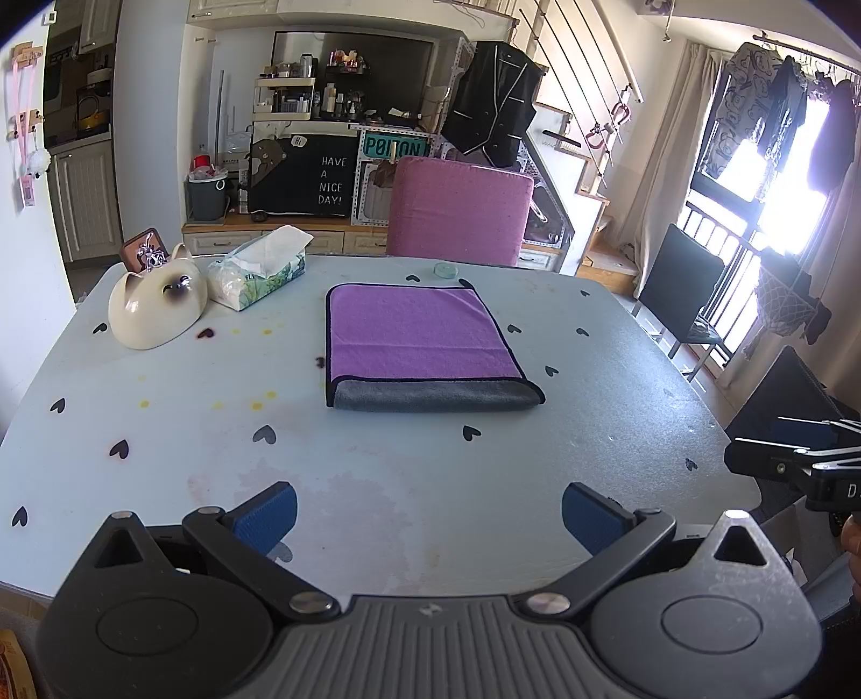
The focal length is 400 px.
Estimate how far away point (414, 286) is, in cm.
75.0
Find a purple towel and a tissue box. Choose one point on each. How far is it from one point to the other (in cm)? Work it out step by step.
Purple towel: pixel (404, 348), depth ≈ 60.3 cm
Tissue box: pixel (261, 265), depth ≈ 61.4 cm
Offset across the image ≈ 28.7 cm
Depth offset = 61.4 - 60.3 = 1.1 cm
Straight-line distance = sqrt(offset across the image^2 + depth offset^2) = sqrt(28.7^2 + 1.1^2) = 28.7 cm
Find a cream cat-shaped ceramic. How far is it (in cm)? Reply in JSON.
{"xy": [154, 307], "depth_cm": 47.2}
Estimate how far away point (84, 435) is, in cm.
37.0
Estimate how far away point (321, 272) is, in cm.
73.9
